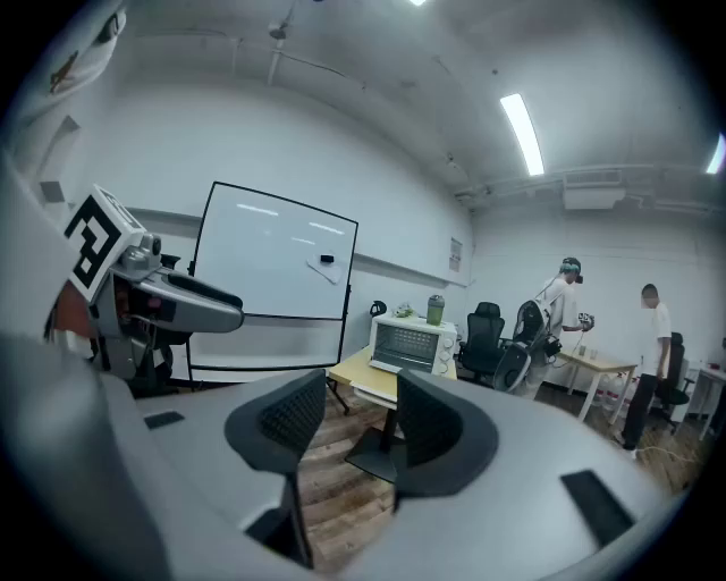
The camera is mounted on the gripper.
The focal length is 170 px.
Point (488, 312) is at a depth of 2.07 m.
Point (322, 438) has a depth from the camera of 1.00 m.
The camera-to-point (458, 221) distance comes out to 2.89 m.
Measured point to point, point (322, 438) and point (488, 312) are 2.45 m apart.
